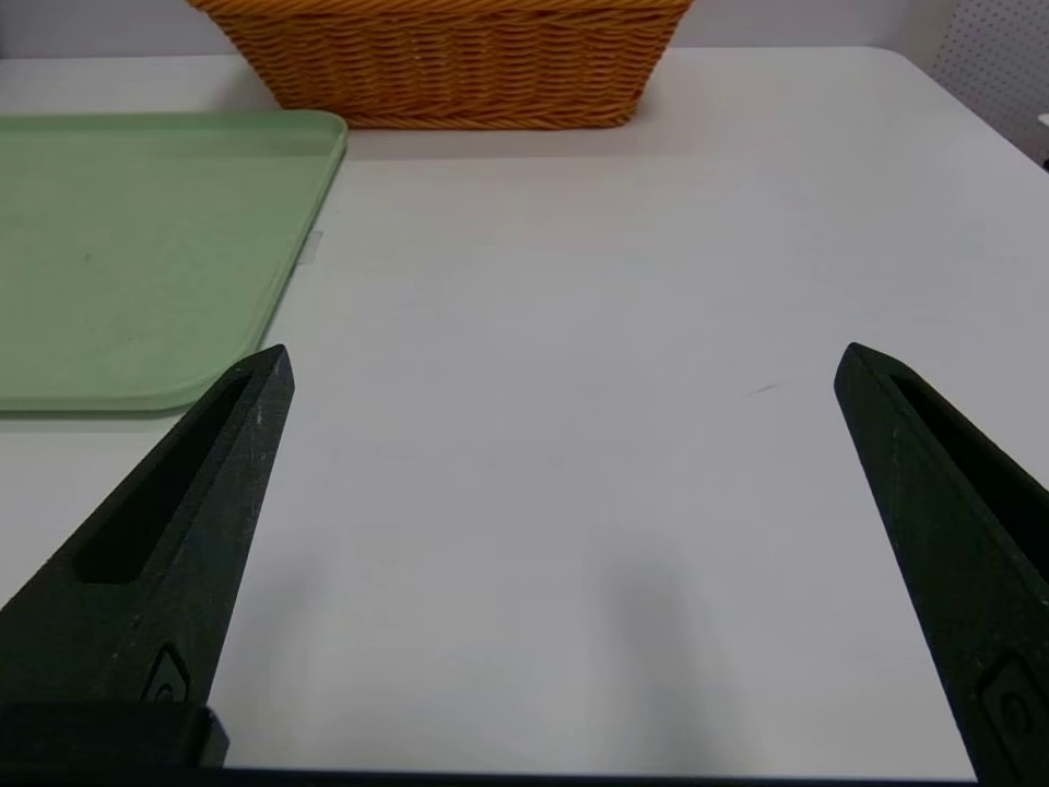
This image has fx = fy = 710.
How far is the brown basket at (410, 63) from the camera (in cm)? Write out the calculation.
Physical size ≈ 24.1 cm
Edge pixels: (250, 64), (655, 64)
Size in pixels = 655 − 250 = 405 px
Distance = focal length × physical size / size in pixels = 710 × 24.1 / 405 = 42.2 cm
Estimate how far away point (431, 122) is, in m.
0.456
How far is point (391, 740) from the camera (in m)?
0.168
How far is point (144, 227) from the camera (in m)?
0.363
